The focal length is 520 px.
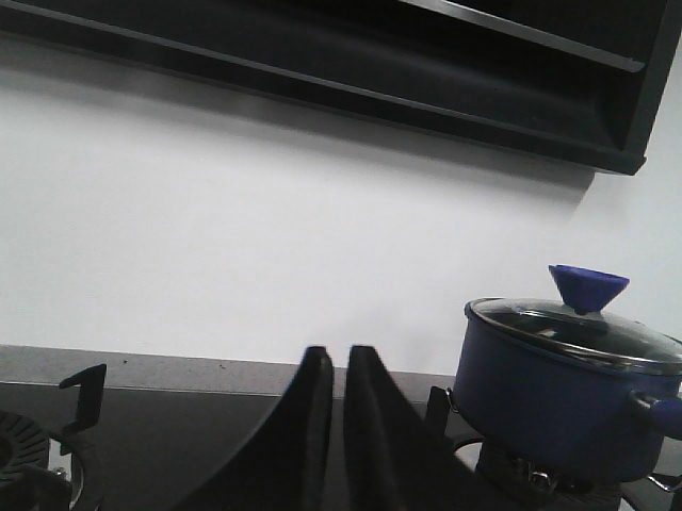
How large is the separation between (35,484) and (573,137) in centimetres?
61.9

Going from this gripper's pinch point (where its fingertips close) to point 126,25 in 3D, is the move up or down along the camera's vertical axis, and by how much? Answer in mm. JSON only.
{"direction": "up", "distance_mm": 225}

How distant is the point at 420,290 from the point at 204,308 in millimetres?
268

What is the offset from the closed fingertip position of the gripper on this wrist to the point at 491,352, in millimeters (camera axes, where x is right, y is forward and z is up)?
(111, 274, -55)

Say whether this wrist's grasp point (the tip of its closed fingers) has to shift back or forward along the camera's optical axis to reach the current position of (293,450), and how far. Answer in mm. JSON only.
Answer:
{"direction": "back", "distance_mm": 43}

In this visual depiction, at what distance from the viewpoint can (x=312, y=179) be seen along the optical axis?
0.609m

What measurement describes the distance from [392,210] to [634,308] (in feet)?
1.356

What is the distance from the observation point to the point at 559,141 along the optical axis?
61.7cm

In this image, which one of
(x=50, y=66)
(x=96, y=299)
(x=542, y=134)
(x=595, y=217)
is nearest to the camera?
(x=50, y=66)

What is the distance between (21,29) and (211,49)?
161 millimetres

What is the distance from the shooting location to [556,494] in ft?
1.187

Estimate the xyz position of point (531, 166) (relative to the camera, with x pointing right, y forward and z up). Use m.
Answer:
(0.248, 0.691, 0.089)

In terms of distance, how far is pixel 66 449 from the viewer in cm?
37.6

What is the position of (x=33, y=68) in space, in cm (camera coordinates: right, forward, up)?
(-29.8, 51.3, 16.0)

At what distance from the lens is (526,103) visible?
0.631m

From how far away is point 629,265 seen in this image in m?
0.761

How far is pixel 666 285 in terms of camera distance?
787 millimetres

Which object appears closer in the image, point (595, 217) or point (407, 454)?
point (407, 454)

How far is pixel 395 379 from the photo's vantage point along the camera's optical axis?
2.147 ft

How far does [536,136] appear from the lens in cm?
60.7

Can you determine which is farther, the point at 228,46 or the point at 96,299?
the point at 96,299

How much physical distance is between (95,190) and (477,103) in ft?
1.399

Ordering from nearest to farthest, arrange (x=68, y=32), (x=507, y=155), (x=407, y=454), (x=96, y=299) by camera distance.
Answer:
(x=407, y=454) < (x=68, y=32) < (x=96, y=299) < (x=507, y=155)

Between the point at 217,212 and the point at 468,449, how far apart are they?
13.78 inches

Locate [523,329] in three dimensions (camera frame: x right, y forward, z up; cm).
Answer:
(13.0, 37.6, -6.8)

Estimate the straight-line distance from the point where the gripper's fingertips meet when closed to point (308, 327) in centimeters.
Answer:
53.2
